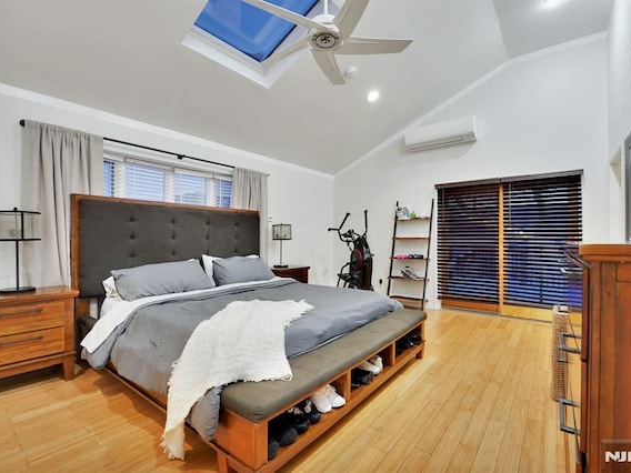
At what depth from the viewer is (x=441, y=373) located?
97.1 inches

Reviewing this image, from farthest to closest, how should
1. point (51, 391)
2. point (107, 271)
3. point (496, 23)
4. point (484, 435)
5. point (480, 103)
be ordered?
point (480, 103), point (496, 23), point (107, 271), point (51, 391), point (484, 435)

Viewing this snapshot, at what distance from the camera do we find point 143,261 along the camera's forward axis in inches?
122

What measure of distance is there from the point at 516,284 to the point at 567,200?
122cm

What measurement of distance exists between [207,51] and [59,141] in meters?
1.51

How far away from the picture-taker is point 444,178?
4.65 meters

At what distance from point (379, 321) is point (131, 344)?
1762 mm

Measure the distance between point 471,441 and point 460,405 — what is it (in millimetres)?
354

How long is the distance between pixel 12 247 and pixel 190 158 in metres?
1.82

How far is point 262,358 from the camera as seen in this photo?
5.05 ft

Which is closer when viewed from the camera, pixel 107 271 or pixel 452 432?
pixel 452 432

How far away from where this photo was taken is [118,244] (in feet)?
9.64

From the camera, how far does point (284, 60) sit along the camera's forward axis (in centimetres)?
326

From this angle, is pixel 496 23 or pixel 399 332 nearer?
pixel 399 332

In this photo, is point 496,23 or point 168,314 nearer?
point 168,314

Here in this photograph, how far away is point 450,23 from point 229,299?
11.7ft

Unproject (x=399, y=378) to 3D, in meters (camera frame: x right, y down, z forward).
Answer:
(0.65, 1.11, 2.40)

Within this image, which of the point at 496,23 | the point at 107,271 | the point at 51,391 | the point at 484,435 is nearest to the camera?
the point at 484,435

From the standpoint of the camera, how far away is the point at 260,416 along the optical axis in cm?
125

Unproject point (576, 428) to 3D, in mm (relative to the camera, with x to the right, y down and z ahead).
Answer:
(939, 692, 1104)

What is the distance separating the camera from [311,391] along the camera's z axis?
59.5 inches

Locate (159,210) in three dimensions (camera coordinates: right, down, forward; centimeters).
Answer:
(-165, -28, 324)

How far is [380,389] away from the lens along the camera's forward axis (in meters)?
2.23
